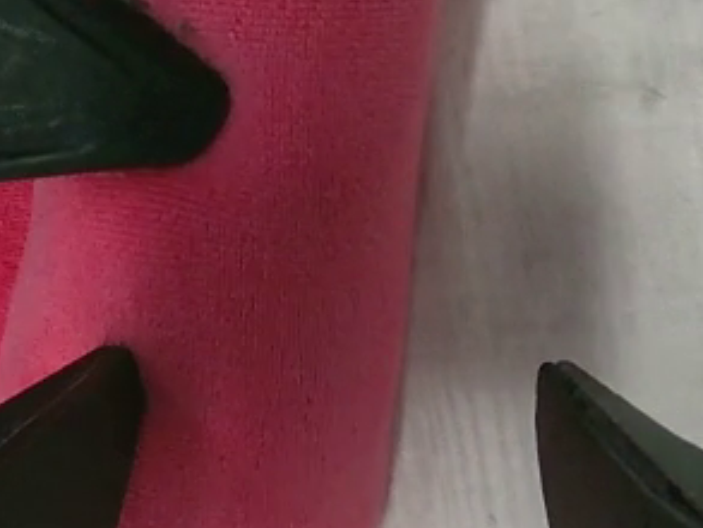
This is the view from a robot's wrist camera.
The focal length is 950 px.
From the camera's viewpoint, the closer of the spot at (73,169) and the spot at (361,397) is the spot at (73,169).
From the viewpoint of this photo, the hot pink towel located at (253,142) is 140mm away.
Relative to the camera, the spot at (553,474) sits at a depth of 137mm.
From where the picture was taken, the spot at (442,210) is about 179mm away.
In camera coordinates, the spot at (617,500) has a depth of 101mm.
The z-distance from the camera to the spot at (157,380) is 146mm.
